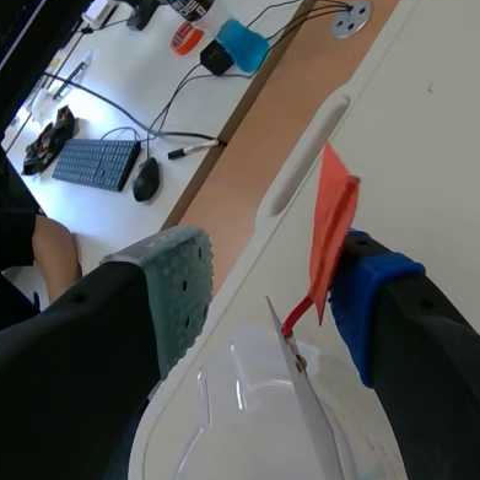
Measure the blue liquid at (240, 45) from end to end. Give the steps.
Physical size ≈ 8.8 cm
Opposite edges: (218, 32), (262, 59)
Size in the image = √((262 − 218)² + (59 − 32)²) = 52 px
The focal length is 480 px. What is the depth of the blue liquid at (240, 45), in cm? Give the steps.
Depth = focal length × physical size ÷ size in the image = 480 × 8.8 ÷ 52 = 81.2 cm
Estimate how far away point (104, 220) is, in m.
0.996
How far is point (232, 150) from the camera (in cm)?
82.8
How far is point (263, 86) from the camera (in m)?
0.862
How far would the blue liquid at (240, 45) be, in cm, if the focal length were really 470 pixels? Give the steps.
Depth = focal length × physical size ÷ size in the image = 470 × 8.8 ÷ 52 = 79.5 cm
